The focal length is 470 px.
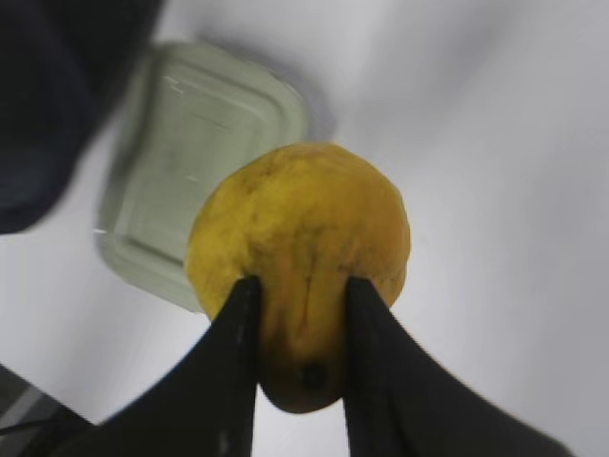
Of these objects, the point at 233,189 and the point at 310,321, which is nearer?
the point at 310,321

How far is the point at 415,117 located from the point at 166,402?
0.892 ft

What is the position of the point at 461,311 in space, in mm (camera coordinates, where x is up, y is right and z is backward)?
(-67, 103, -311)

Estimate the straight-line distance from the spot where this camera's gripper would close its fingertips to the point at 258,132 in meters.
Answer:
0.201

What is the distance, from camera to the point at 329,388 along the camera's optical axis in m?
0.099

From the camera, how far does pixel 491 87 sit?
11.78 inches

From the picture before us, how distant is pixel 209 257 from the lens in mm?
128

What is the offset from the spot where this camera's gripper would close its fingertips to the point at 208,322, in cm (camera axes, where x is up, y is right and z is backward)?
(-5.5, -7.0, -22.0)

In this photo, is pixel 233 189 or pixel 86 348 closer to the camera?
pixel 233 189

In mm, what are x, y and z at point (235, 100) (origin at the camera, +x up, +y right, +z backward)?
(72, -47, -306)

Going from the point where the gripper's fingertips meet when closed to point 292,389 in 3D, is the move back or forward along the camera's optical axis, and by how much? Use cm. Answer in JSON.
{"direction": "back", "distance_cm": 2.4}

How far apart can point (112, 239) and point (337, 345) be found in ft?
0.897

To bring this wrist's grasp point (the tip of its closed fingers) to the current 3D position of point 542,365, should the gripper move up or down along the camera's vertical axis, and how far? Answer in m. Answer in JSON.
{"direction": "down", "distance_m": 0.074}

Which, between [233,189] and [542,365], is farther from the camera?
[542,365]

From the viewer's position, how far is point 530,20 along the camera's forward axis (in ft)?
0.959

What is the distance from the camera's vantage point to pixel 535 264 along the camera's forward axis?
302 mm

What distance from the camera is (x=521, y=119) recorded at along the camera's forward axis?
0.977 feet

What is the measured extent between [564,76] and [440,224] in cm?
11.8

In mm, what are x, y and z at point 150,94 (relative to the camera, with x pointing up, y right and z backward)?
(78, -105, -316)

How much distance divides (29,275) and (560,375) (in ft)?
1.261

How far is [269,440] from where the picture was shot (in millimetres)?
337

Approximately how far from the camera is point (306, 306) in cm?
10.3

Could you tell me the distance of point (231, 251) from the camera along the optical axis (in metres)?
0.121

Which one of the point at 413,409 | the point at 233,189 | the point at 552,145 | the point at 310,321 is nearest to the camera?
the point at 413,409

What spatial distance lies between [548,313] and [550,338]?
1.6cm

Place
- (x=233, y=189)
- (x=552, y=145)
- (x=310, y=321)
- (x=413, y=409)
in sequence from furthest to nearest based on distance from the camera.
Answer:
1. (x=552, y=145)
2. (x=233, y=189)
3. (x=310, y=321)
4. (x=413, y=409)

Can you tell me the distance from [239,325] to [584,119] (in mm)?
284
